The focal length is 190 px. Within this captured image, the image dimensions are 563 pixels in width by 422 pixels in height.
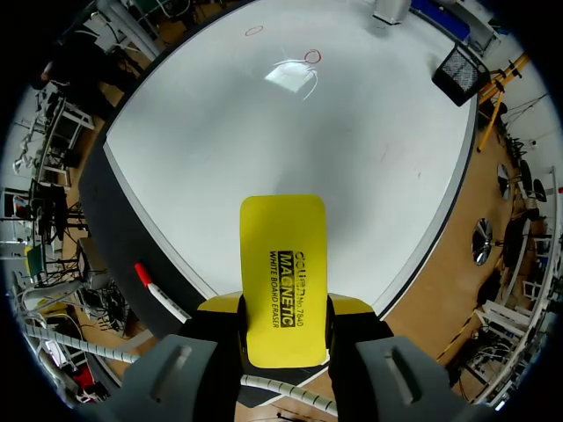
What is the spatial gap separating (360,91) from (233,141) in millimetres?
177

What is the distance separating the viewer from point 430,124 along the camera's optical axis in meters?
0.179

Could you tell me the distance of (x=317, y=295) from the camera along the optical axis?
89mm

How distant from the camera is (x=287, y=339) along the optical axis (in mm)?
85

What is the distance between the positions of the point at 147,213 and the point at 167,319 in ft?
0.535

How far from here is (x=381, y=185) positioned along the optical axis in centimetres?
18.4

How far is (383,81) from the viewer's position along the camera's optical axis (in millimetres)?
188

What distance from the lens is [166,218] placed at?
20.6 cm

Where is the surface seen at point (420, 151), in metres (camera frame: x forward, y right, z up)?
(0.180, 0.172, 0.081)

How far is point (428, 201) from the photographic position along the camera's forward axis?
0.580 ft

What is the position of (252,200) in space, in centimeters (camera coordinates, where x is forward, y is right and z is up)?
(9.9, -1.8, 0.8)

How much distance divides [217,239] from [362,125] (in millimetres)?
215

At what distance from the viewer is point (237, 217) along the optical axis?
0.196 meters

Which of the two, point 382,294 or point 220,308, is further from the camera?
point 382,294

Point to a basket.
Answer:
(459, 64)

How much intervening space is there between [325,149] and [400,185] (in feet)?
0.315

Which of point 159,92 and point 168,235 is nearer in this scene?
point 168,235

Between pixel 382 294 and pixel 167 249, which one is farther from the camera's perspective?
pixel 167 249
